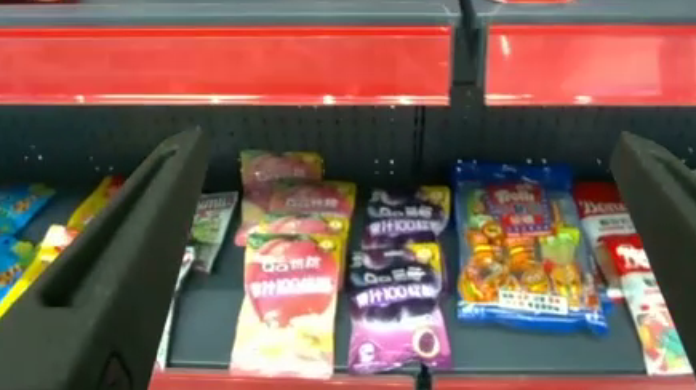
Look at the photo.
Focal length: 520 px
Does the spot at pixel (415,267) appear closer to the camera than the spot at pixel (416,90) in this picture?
no
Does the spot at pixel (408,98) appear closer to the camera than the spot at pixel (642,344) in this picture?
yes
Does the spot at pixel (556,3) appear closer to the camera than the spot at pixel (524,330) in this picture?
yes
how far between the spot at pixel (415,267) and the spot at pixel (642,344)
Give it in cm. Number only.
26.4
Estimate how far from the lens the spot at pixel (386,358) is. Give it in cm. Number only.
56.3
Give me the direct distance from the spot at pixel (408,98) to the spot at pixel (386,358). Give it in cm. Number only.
36.9
